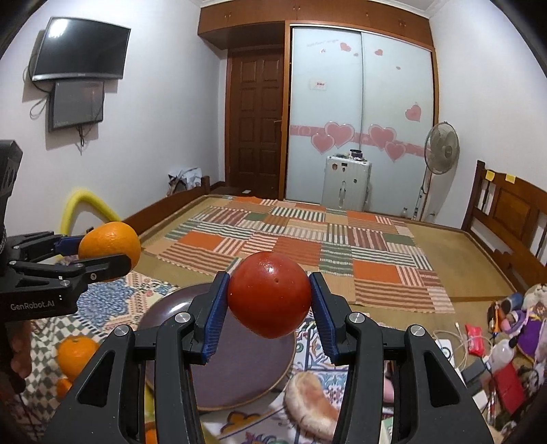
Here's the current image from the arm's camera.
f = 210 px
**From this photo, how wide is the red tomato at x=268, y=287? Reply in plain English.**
To fit around the red tomato at x=268, y=287, the fingers should spread 4.6 cm.

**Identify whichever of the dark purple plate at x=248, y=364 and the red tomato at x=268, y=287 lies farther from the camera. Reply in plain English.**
Between the dark purple plate at x=248, y=364 and the red tomato at x=268, y=287, the one lying at greater depth is the dark purple plate.

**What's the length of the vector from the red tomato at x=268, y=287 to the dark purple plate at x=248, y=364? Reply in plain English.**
The distance from the red tomato at x=268, y=287 to the dark purple plate at x=248, y=364 is 15.9 cm.

